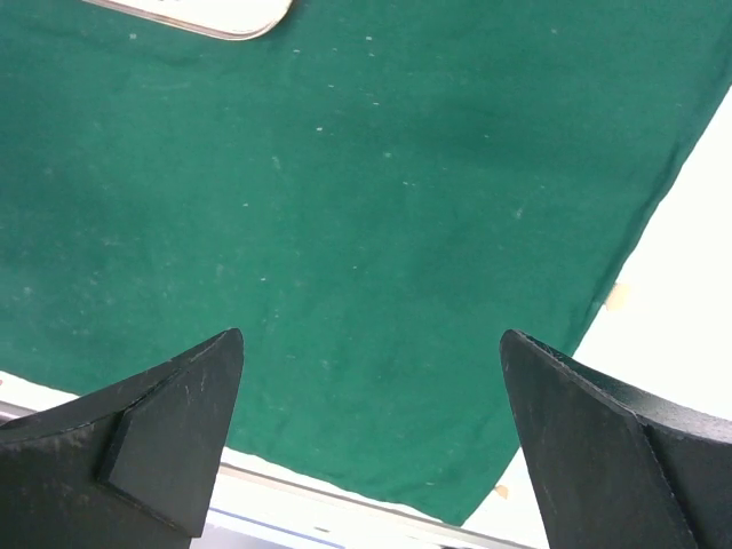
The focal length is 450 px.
* **the surface at (588, 222) farther than the surface at (595, 375) by:** 119 millimeters
* **the surface at (588, 222) to the surface at (466, 419) dist:** 157 millimeters
* **the surface at (216, 399) compared to the surface at (114, 249), nearer:** The surface at (216, 399)
* **the surface at (204, 259) camera depth:** 280 millimeters
* **real distance the surface at (595, 375) to the surface at (216, 399):** 96 millimeters
* **which farther the surface at (271, 456) or the surface at (466, 419):** The surface at (271, 456)
* **line length the surface at (271, 456) to the surface at (114, 249):** 207 millimeters
